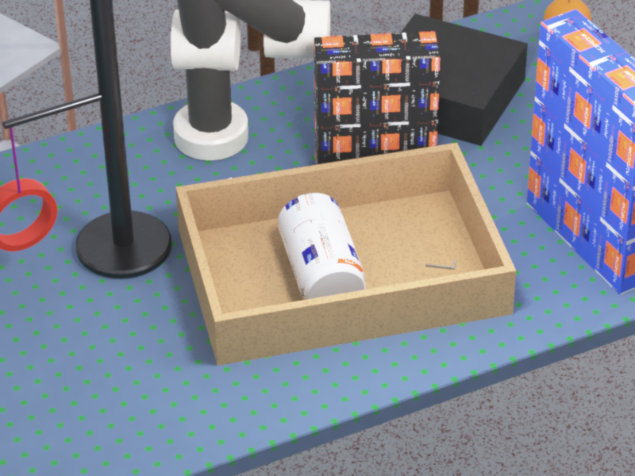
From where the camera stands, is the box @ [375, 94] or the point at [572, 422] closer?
It looks like the box @ [375, 94] is nearer.
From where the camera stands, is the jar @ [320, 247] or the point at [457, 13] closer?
It looks like the jar @ [320, 247] is nearer.
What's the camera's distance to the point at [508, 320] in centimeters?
It's about 260 centimetres away.
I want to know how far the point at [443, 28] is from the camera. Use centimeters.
The point at [443, 28] sits about 296 centimetres away.
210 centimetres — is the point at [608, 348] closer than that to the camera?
No
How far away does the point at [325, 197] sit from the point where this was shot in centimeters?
It's about 266 centimetres away.
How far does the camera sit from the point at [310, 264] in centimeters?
257 centimetres from the camera.
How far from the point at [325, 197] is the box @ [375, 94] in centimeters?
Straight line: 16 centimetres.
